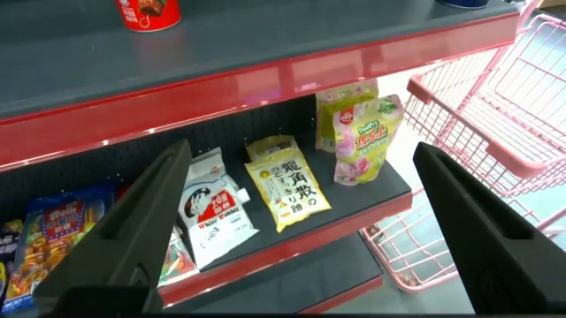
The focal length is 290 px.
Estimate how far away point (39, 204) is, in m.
0.622
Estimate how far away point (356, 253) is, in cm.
99.5
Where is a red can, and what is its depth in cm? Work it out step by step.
Location: (150, 16)
Edge pixels: (122, 15), (180, 15)
Apparent size = 180 - 122 = 58 px
True size ≈ 6.3 cm
Distance from the camera = focal length × true size / apparent size = 290 × 6.3 / 58 = 31.5 cm
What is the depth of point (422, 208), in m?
1.250
